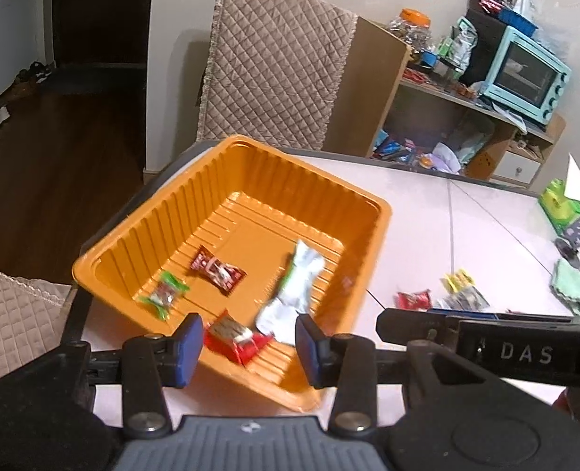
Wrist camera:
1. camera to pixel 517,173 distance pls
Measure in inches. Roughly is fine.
approx. 50 in
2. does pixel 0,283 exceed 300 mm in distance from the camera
yes
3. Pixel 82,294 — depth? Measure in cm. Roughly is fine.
approx. 29 cm
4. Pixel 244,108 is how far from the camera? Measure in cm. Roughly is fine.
approx. 107 cm
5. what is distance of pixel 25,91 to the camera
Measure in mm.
approx. 1780 mm
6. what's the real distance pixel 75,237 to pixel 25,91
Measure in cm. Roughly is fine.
approx. 153 cm
